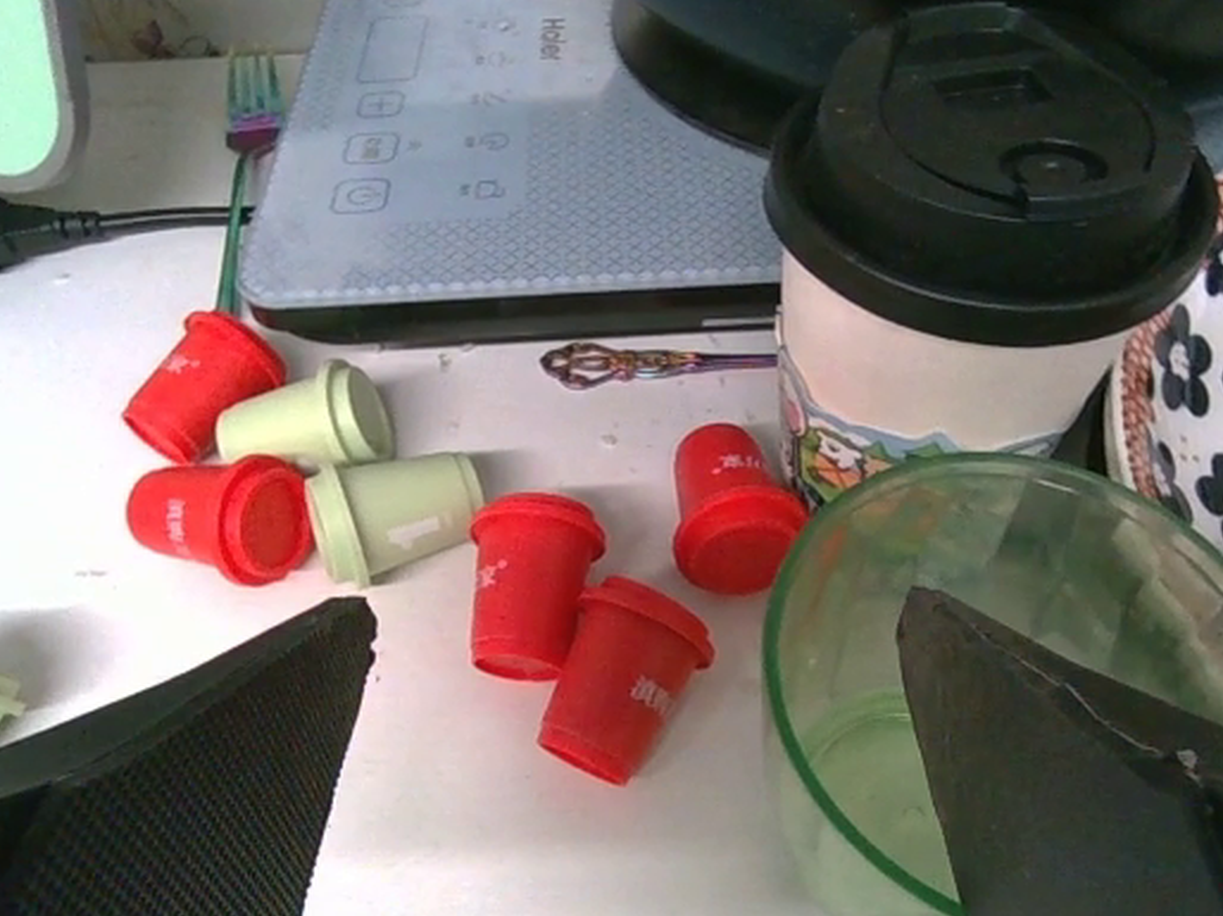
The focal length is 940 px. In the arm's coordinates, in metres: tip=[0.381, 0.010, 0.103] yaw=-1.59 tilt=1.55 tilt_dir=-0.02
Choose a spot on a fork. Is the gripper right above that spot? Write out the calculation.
Fork: pixel (255, 103)
Where the gripper would land: (632, 827)
Gap right in the picture ≈ -0.164 m
Gap up in the picture ≈ 0.308 m
Picture right, in the arm's axes = (cos(yaw), sin(yaw)) = (cos(-1.59), sin(-1.59)) = (-0.019, -1.000)
Picture up, in the arm's axes = (-sin(yaw), cos(yaw)) = (1.000, -0.019)
Move = gap right × picture right + gap up × picture up = -0.164 × (-0.019, -1.000) + 0.308 × (1.000, -0.019) = (0.311, 0.158) m
Target = tip + move = (0.381, 0.010) + (0.311, 0.158) = (0.692, 0.168) m
Length of the move = √(0.311² + 0.158²) = 0.349 m
Lined up (within 0.02 m)? 0.349 ≥ 0.02, so no
